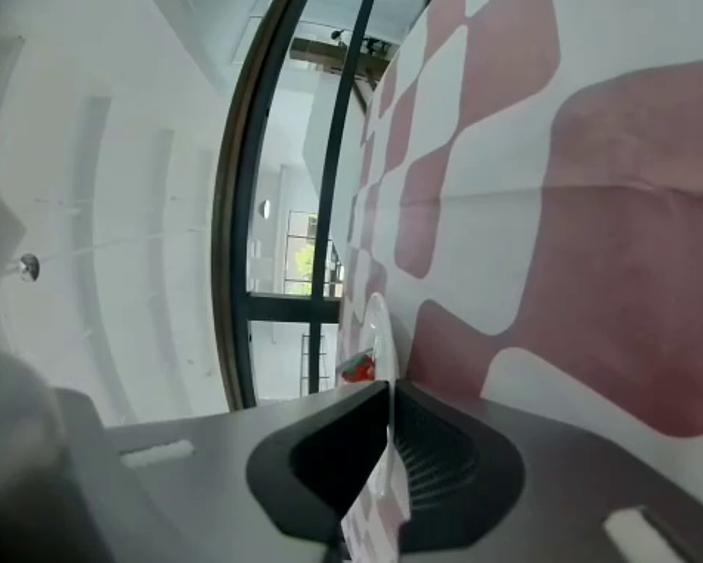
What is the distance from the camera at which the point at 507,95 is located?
66 mm

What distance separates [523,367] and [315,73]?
3783mm

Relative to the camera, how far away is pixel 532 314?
2.34 inches

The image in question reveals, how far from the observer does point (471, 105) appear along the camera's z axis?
91mm

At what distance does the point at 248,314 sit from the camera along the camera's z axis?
548mm

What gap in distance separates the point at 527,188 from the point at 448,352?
0.086m

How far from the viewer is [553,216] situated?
0.052m

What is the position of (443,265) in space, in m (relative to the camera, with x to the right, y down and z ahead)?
(0.051, -0.009, 0.117)

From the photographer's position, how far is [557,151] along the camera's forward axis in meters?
0.048

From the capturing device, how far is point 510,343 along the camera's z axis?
6.8 centimetres

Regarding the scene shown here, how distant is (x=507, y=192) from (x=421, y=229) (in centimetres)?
7.5

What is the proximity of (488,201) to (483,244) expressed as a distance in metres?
0.019

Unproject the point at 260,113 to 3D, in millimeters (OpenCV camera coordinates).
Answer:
(-223, -379, 438)

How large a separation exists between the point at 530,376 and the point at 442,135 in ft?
0.470

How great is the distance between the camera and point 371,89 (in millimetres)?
1740

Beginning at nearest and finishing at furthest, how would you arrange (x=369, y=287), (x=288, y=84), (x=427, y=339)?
(x=427, y=339) < (x=369, y=287) < (x=288, y=84)

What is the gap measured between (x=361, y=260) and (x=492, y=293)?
25.5cm

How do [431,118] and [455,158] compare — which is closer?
[455,158]

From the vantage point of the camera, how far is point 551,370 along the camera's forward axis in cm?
5.0

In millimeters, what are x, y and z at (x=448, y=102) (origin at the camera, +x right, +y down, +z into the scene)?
(58, -117, 113)

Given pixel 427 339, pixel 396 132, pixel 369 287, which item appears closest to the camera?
pixel 427 339

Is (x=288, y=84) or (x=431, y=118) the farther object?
(x=288, y=84)

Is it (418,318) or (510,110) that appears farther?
(418,318)
